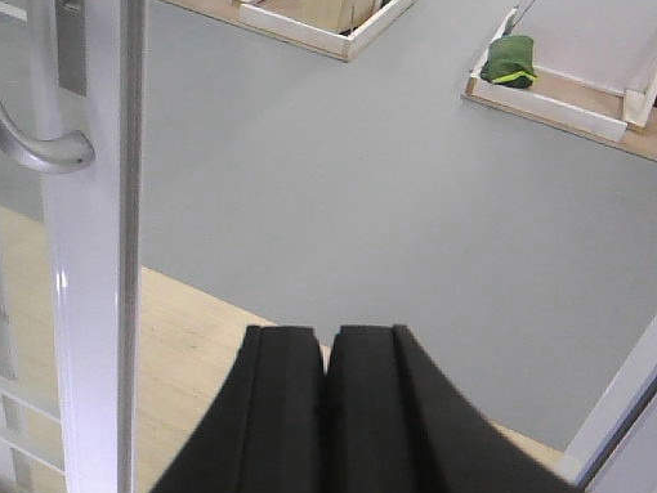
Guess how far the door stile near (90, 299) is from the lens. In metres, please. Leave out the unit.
0.628
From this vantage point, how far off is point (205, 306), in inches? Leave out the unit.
54.7
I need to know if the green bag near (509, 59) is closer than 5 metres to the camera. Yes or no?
Yes.
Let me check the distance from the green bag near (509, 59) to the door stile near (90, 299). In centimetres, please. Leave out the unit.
224.7
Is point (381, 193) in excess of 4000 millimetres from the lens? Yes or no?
No.
